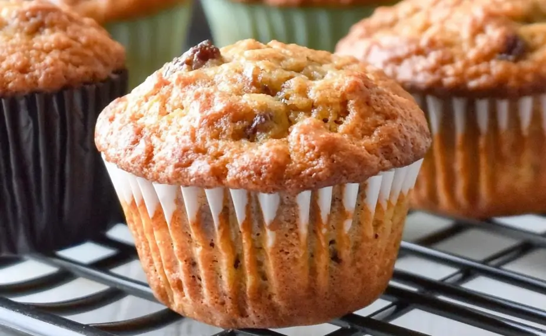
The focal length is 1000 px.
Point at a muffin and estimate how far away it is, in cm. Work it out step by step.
Location: (265, 181)
Opposite edges: (107, 167), (406, 192)
Apparent size = √((406 − 107)² + (192 − 167)²) = 300 px
Actual size ≈ 7.1 cm
Distance = focal length × actual size / apparent size = 1000 × 7.1 / 300 = 23.7 cm
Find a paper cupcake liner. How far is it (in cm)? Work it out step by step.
Location: (266, 247)
Opposite edges: (137, 247), (398, 245)
Apparent size = √((398 − 137)² + (247 − 245)²) = 261 px
Actual size ≈ 6.2 cm
Distance = focal length × actual size / apparent size = 1000 × 6.2 / 261 = 23.8 cm
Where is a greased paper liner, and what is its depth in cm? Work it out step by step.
Location: (267, 201)
Opposite edges: (119, 197), (406, 194)
Apparent size = √((406 − 119)² + (197 − 194)²) = 287 px
Actual size ≈ 6.7 cm
Distance = focal length × actual size / apparent size = 1000 × 6.7 / 287 = 23.3 cm
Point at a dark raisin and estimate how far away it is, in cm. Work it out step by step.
Location: (193, 58)
Opposite edges: (163, 72), (217, 47)
Apparent size = √((217 − 163)² + (72 − 47)²) = 60 px
Actual size ≈ 1.5 cm
Distance = focal length × actual size / apparent size = 1000 × 1.5 / 60 = 25.0 cm
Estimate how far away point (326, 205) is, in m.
0.229
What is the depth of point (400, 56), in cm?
28.6
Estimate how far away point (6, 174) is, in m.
0.275
